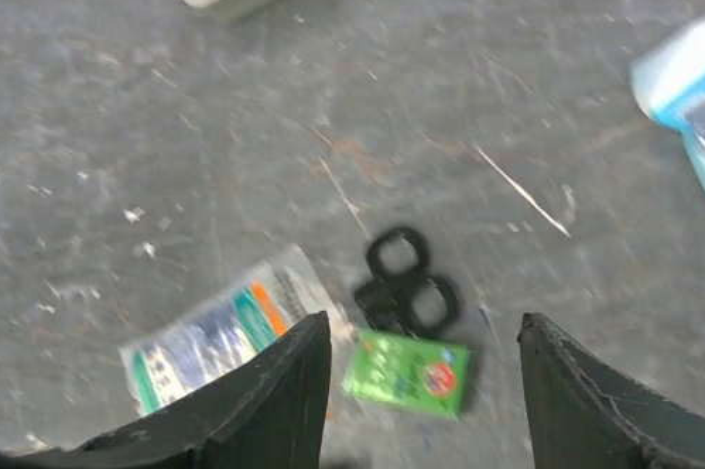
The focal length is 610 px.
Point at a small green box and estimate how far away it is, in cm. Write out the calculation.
Pixel: (406, 373)
Edges: (351, 362), (464, 383)
Apparent size = sqrt((464 - 351)^2 + (383 - 362)^2) = 115 px
True size: about 5.7 cm
Depth = focal length * true size / apparent size = 610 * 5.7 / 115 = 30.2 cm
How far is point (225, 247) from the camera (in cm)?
35.2
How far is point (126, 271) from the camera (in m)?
0.361
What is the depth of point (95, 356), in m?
0.355
